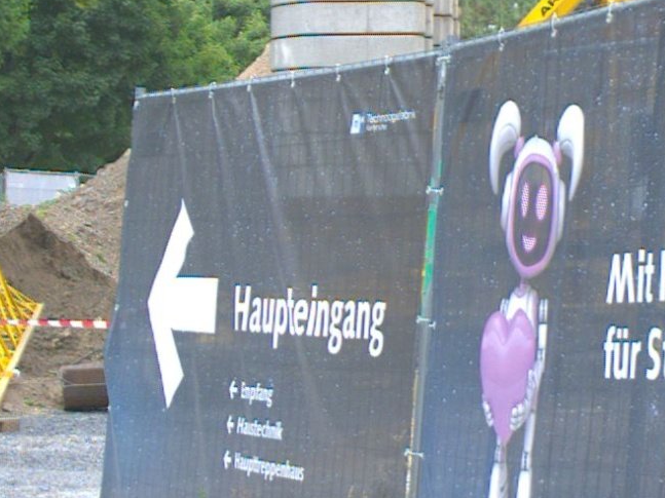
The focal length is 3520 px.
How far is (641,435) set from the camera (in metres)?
9.70

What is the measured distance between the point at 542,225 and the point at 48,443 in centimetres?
1289

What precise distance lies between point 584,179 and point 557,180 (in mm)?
227

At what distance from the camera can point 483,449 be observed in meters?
10.9

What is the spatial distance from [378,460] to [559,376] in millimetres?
1645

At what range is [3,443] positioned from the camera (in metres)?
23.0

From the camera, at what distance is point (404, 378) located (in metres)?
11.8

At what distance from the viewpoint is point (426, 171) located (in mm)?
11714

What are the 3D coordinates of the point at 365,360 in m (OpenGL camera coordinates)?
(0.12, -0.38, -12.17)

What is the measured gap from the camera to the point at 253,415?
13.3 m

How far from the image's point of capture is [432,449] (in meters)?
11.4

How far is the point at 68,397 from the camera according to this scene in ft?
91.8

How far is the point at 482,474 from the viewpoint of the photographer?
36.0 ft

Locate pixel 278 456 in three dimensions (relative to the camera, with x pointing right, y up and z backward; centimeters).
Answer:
(-20, -76, -1297)

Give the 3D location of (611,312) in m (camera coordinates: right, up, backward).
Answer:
(0.79, -0.18, -10.00)
